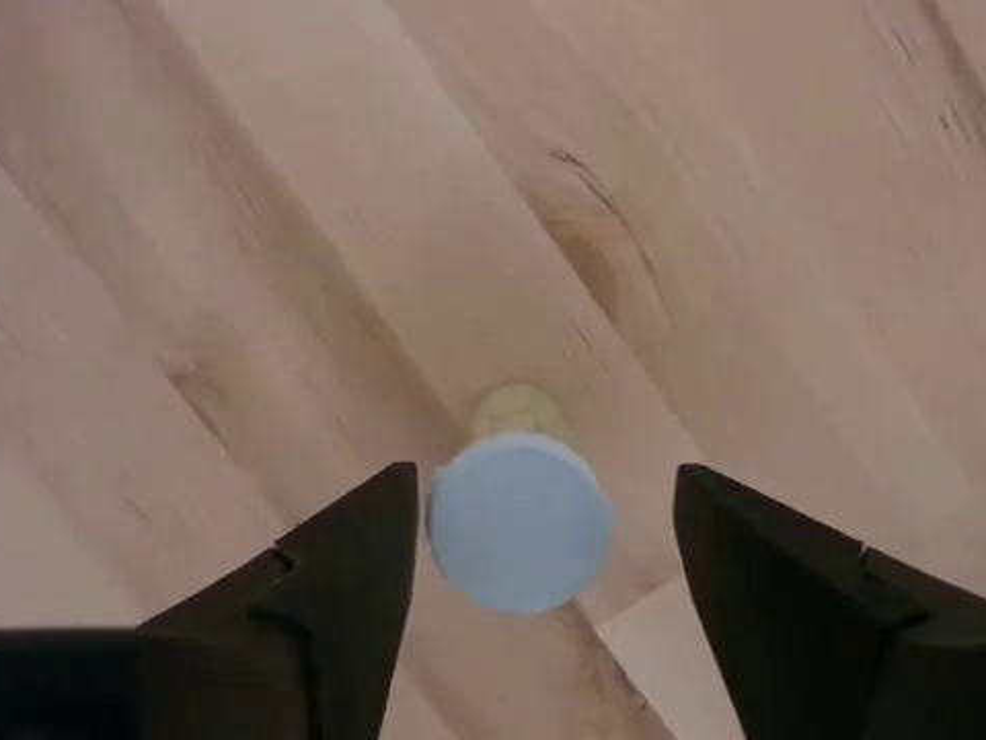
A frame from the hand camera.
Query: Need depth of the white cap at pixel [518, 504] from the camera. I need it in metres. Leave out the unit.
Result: 0.092
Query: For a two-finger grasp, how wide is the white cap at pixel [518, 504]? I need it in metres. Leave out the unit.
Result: 0.025
